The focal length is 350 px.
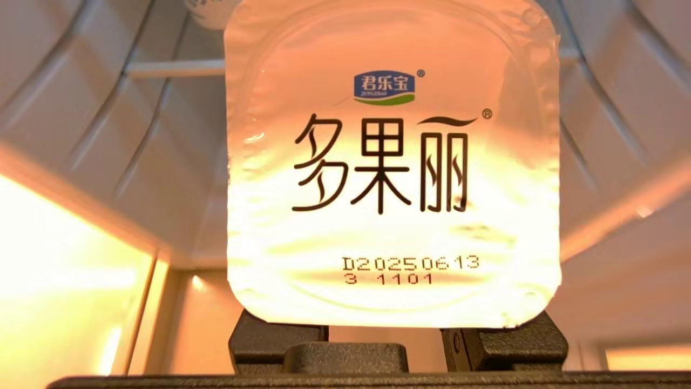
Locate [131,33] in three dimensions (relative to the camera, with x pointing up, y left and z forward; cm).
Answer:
(11.2, 14.7, 23.8)

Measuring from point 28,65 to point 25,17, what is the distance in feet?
0.076

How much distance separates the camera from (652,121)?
16.2 cm

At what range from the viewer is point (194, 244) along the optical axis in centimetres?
33.9

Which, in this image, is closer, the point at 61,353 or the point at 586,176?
the point at 586,176

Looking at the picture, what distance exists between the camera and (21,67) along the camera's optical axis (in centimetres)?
17.2

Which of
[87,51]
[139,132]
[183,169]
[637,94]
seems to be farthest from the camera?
[183,169]

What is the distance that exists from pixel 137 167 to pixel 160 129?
39 millimetres

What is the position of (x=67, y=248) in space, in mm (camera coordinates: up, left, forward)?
(-62, 330, 412)

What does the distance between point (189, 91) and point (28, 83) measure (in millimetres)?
137

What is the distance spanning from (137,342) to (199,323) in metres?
0.056

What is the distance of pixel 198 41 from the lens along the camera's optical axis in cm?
27.4

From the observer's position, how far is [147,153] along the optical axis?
26.6 cm

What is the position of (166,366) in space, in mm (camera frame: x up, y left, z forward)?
(-168, 178, 343)

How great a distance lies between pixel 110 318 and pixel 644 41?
485 mm

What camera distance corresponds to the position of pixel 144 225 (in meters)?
0.271

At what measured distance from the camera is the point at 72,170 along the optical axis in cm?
20.5

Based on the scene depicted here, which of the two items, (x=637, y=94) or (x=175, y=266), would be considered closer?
(x=637, y=94)

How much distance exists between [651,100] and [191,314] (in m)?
0.403

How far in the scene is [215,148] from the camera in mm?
358

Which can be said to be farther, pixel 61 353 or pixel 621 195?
pixel 61 353

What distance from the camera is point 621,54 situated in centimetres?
17.7

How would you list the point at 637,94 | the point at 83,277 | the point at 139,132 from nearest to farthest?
1. the point at 637,94
2. the point at 139,132
3. the point at 83,277
